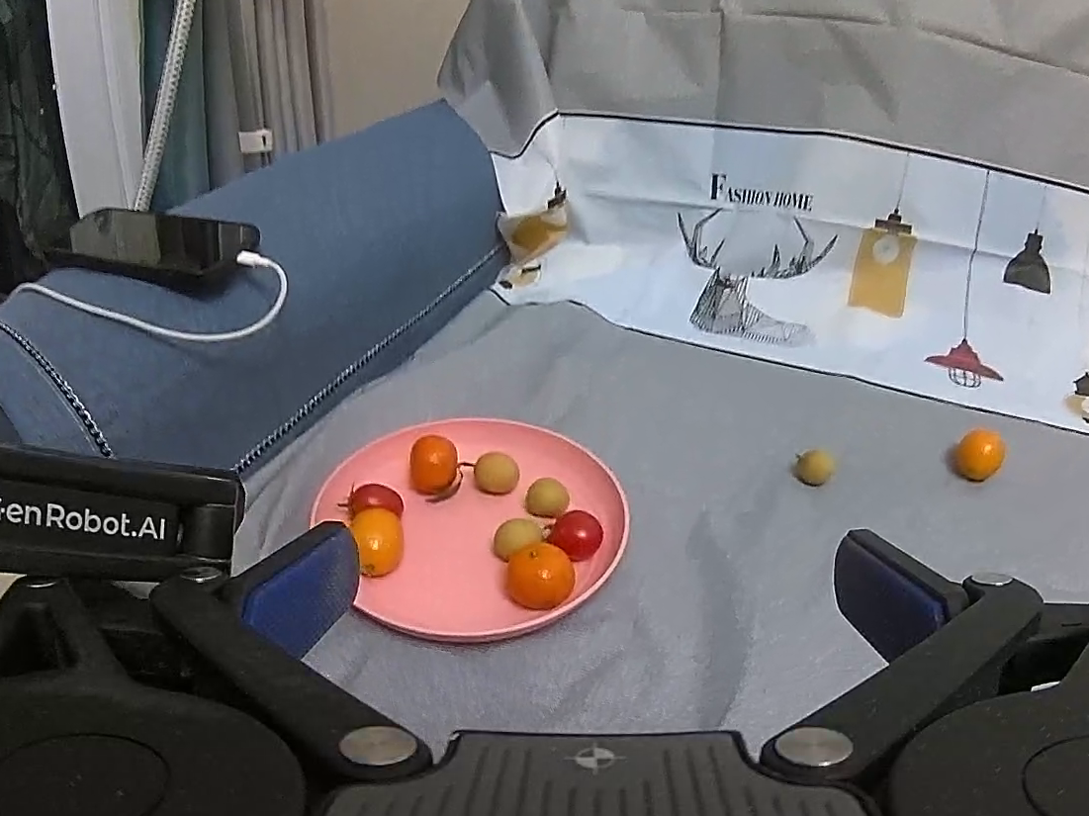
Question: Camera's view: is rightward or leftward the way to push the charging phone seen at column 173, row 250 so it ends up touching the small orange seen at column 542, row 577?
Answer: rightward

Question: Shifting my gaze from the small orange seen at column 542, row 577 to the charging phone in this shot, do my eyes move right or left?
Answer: left

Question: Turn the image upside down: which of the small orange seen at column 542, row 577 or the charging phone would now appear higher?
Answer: the small orange

